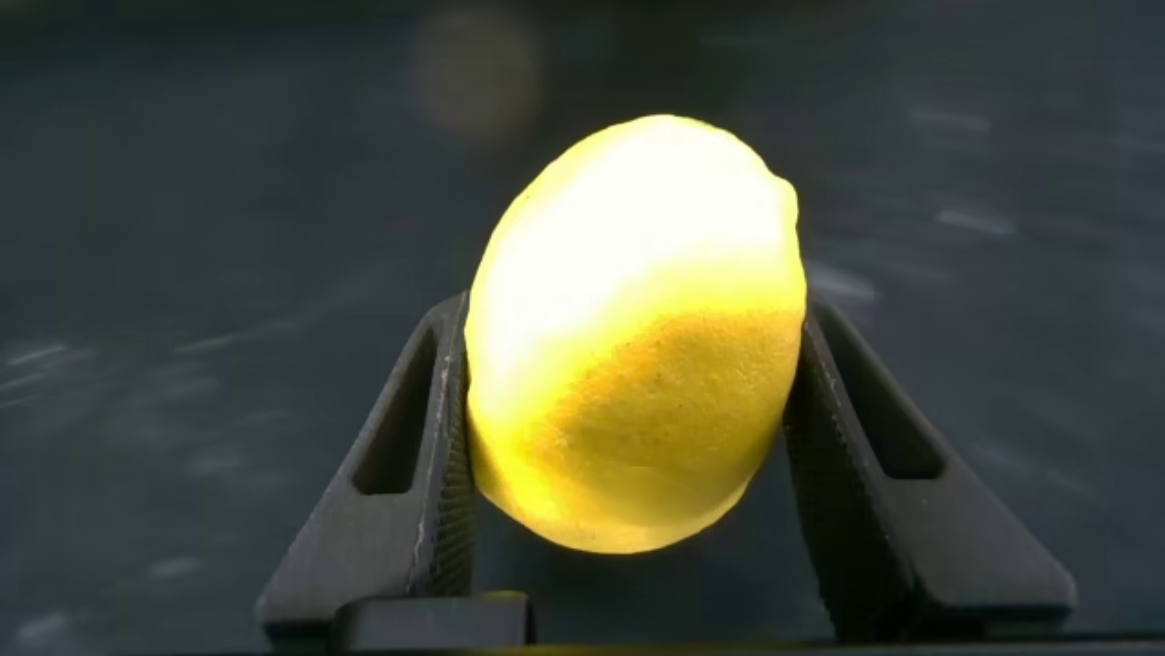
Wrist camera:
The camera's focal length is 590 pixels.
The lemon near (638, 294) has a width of 51 millimeters.
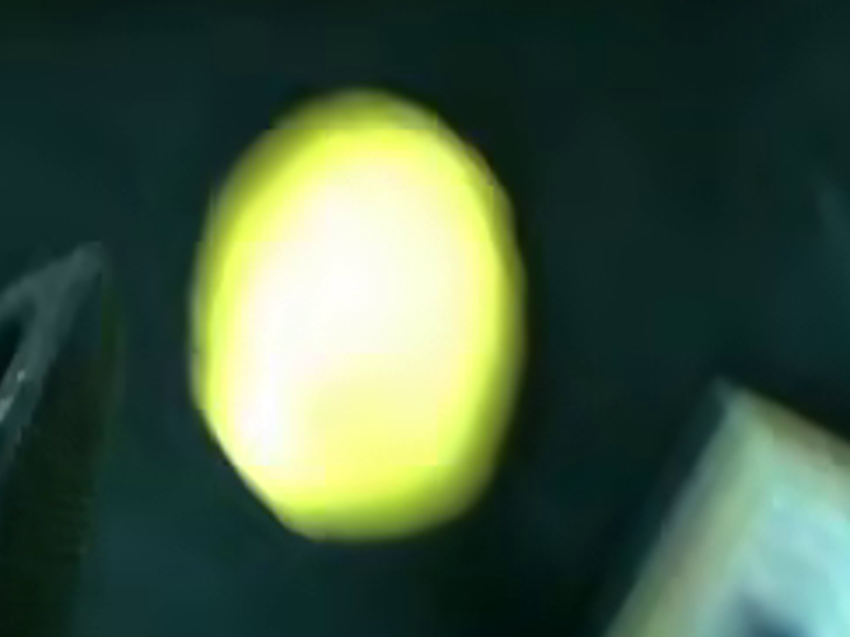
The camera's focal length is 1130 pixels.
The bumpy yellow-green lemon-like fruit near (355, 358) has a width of 61 millimeters.
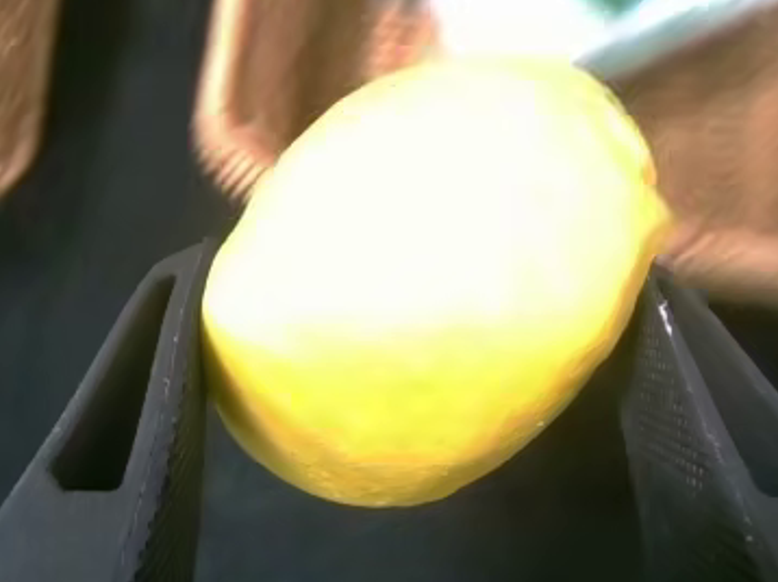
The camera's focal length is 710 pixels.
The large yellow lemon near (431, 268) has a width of 80 millimeters.
